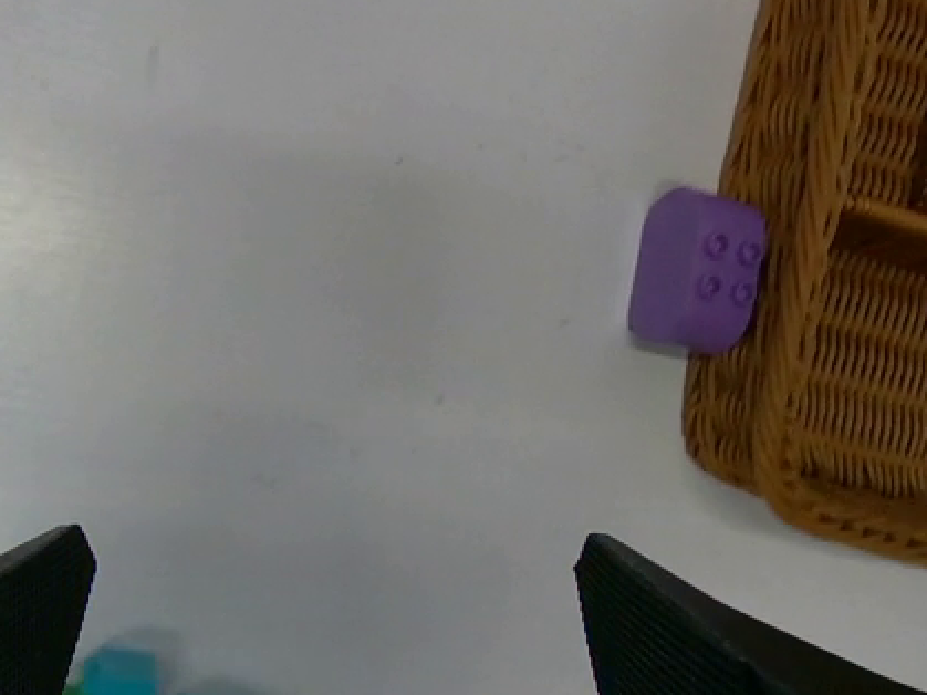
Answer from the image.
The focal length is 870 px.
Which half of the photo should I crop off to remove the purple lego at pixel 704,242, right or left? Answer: right
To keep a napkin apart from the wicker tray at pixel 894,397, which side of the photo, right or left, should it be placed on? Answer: left
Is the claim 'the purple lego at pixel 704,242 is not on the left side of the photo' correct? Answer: yes
